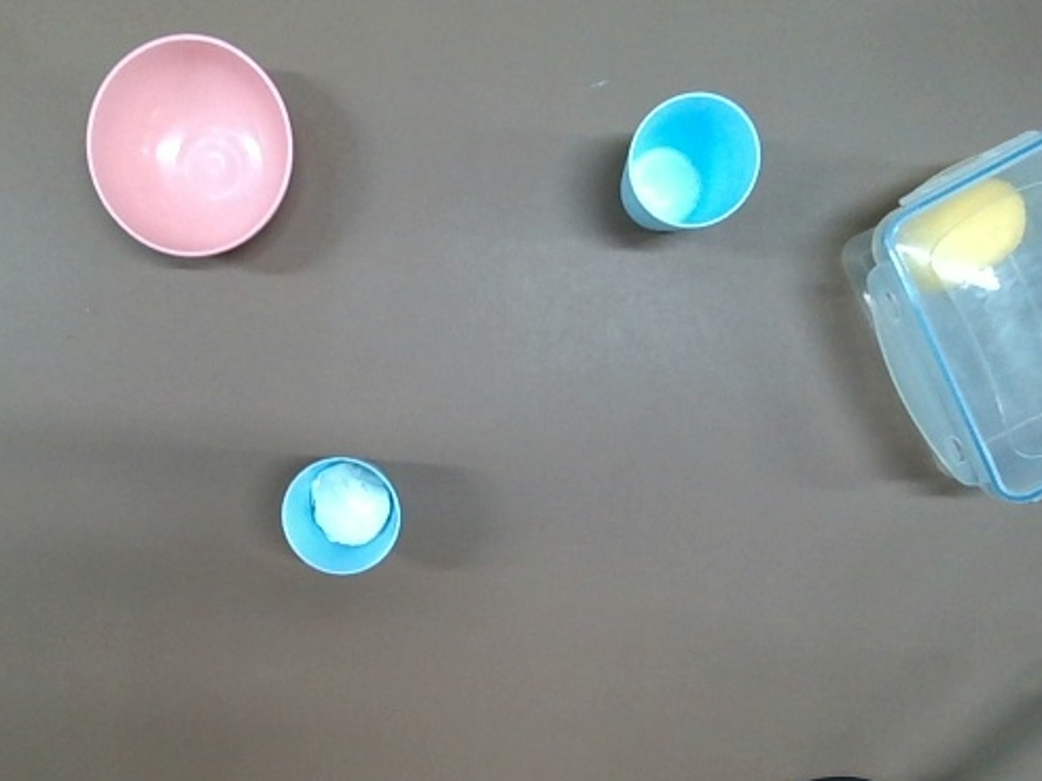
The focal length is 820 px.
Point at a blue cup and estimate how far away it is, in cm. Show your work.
Position in the image: (695, 153)
Edges: (690, 94), (690, 227)
Span in the image = 227 - 94 = 133 px
Physical span ≈ 8.5 cm
Distance from the camera = focal length × physical span / span in the image = 820 × 8.5 / 133 = 52.4 cm
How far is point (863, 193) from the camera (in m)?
0.55
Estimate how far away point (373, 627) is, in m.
0.63
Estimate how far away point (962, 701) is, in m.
0.61
